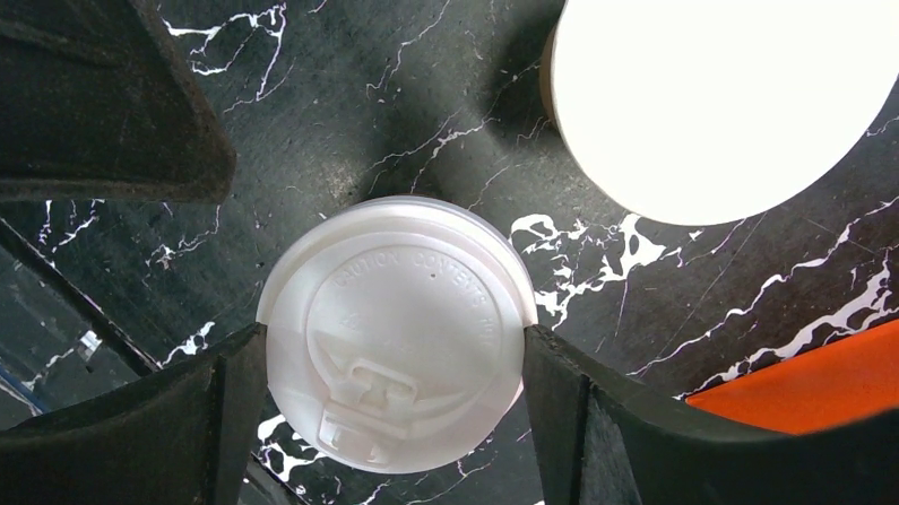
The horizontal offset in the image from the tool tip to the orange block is 201 mm to the right.
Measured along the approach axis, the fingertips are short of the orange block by 21 mm.
